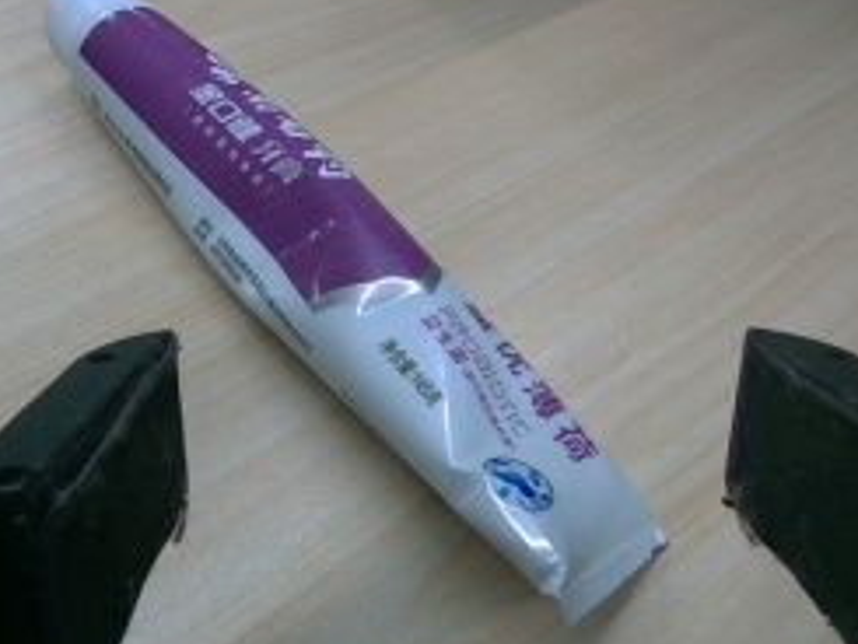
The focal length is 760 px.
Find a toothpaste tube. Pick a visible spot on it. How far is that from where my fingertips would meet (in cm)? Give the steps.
Where the fingertips would meet: pixel (464, 369), depth: about 11.4 cm
Toothpaste tube: pixel (299, 239), depth: about 15.8 cm
Forward = object depth - fingertip depth = 15.8 - 11.4 = 4.4 cm
Right of the fingertips: about -3.0 cm
Down from the fingertips: about -2.4 cm
Straight-line distance = sqrt(forward^2 + right^2 + down^2) = sqrt(4.4^2 + (-3.0)^2 + (-2.4)^2) = 5.8 cm
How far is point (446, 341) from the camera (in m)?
0.142
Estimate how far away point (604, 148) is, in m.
0.218
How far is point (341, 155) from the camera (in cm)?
20.7
